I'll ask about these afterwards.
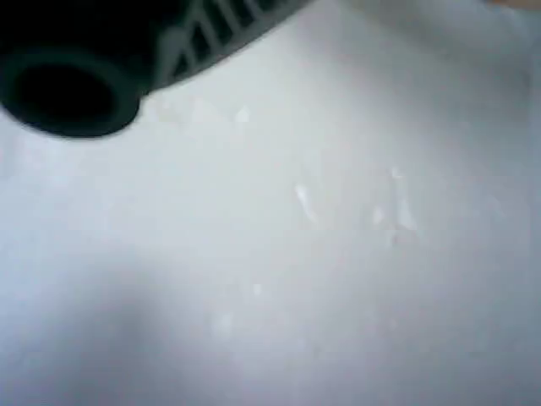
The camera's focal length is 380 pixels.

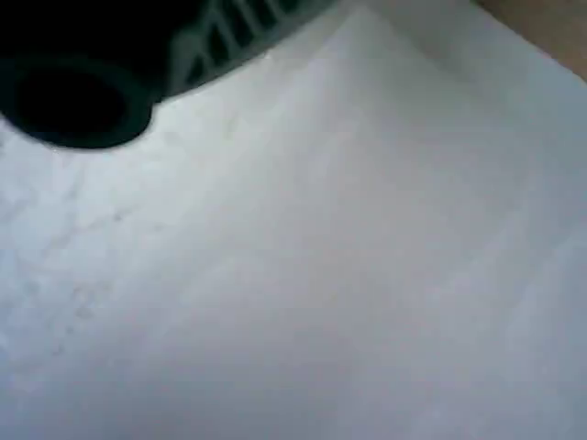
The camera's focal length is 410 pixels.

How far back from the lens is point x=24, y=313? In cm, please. 23.8 centimeters.
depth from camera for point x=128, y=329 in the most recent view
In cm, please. 24.4 centimeters.
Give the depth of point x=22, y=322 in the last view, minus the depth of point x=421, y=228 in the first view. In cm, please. 4.1 centimeters.
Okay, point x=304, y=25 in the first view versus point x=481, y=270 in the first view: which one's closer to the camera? Point x=304, y=25 in the first view.
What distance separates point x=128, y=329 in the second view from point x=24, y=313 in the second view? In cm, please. 5.9 centimeters.
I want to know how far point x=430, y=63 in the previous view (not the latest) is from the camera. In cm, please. 16.6 centimeters.
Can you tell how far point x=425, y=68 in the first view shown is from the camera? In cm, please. 16.7 centimeters.
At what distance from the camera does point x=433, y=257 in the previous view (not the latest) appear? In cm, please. 20.4 centimeters.
